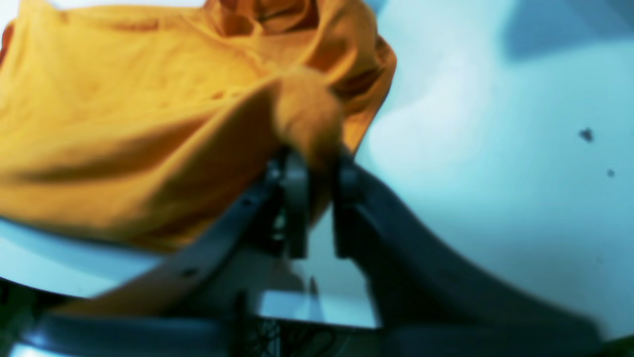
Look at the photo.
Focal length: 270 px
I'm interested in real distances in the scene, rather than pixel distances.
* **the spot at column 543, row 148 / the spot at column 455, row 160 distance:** 6 centimeters.
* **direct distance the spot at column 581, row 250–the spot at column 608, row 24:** 18 centimeters.
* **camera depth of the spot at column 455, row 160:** 21 centimeters.
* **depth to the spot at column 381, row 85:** 22 centimeters.
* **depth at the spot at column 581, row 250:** 18 centimeters.
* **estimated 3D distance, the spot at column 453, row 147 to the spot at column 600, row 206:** 10 centimeters.
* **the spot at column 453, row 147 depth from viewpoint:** 21 centimeters.
